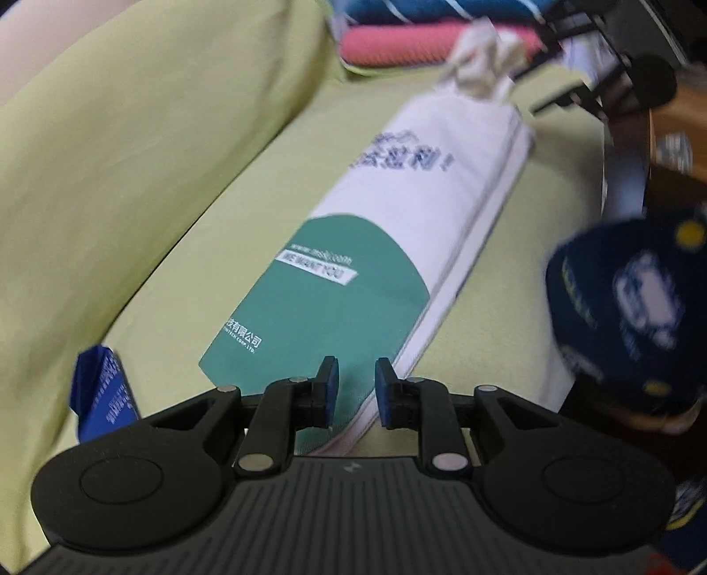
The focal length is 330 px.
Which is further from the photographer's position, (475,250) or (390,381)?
(475,250)

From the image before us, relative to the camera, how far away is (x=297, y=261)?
0.29 meters

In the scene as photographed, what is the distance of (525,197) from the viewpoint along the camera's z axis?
0.29 m

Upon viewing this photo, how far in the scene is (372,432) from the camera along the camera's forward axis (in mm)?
198

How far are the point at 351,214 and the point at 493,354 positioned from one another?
16.9 centimetres

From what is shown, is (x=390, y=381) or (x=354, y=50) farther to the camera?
(x=354, y=50)

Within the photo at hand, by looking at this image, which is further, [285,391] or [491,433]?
[285,391]

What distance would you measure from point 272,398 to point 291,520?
1.90 inches

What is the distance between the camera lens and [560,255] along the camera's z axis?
24.0cm

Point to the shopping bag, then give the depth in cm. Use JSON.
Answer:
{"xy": [389, 247], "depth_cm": 25.8}

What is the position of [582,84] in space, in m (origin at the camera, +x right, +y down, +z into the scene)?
(0.187, -0.172, 0.185)

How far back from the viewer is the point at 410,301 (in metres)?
0.23

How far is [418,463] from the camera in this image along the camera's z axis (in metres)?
0.06

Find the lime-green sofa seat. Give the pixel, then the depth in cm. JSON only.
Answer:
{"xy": [185, 283], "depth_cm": 42.6}

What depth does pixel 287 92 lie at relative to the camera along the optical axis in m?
0.58

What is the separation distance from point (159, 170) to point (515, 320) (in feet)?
1.78

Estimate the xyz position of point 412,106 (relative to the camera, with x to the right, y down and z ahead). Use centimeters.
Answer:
(6.4, -21.1, 33.3)

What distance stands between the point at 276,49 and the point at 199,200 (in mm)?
353

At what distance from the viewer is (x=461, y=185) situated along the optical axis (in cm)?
27.2
